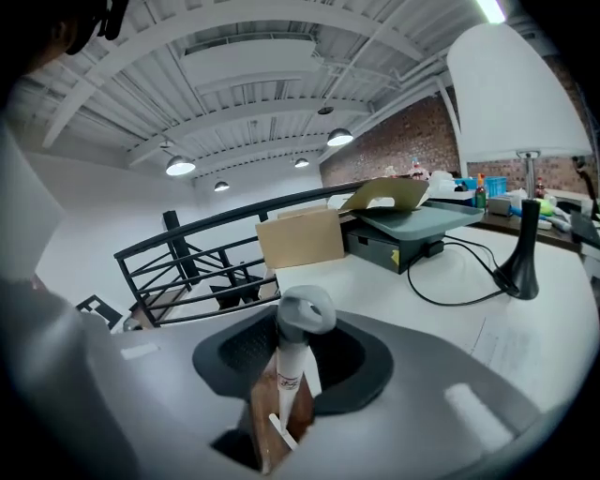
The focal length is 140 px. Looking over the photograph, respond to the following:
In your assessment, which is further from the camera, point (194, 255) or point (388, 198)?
point (194, 255)

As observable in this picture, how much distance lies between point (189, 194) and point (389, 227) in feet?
20.166

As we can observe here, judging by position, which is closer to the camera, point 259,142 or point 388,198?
point 388,198

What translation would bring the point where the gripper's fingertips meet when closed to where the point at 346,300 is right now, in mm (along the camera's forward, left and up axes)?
(115, -92, -56)

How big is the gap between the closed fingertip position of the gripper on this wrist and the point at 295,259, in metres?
0.278

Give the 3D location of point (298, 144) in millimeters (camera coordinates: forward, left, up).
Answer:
(4052, -66, 2923)

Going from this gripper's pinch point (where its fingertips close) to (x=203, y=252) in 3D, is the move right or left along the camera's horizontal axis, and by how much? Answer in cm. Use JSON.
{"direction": "left", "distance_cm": 67.5}

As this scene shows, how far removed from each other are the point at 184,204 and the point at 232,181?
6.860ft

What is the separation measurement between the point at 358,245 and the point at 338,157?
529.8 centimetres

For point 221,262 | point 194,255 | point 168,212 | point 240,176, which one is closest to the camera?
point 194,255

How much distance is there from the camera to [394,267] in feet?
0.799

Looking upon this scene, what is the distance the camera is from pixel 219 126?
202.5 centimetres

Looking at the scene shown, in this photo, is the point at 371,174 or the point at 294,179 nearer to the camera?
the point at 371,174

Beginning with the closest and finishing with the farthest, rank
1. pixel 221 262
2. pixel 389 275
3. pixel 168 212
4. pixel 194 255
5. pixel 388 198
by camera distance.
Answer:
pixel 389 275
pixel 388 198
pixel 194 255
pixel 168 212
pixel 221 262

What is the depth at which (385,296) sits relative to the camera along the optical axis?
7.83 inches

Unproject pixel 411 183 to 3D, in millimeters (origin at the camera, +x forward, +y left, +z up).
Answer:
(218, -219, 102)

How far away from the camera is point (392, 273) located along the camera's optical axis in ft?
0.809

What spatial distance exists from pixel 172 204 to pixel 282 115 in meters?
3.868

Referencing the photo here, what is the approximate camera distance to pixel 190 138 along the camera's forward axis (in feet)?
7.793

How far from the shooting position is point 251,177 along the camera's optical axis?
17.825 feet

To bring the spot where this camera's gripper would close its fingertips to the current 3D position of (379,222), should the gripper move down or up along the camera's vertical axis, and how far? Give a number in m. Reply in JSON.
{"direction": "up", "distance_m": 0.082}

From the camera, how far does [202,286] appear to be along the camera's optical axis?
194.1 cm

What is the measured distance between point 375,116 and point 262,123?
2.658 metres

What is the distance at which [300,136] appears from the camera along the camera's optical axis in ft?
13.192

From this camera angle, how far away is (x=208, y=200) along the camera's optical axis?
5171mm

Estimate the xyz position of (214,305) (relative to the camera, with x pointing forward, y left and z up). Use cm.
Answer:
(210.3, 141.9, -118.7)

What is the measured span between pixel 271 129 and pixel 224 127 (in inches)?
49.55
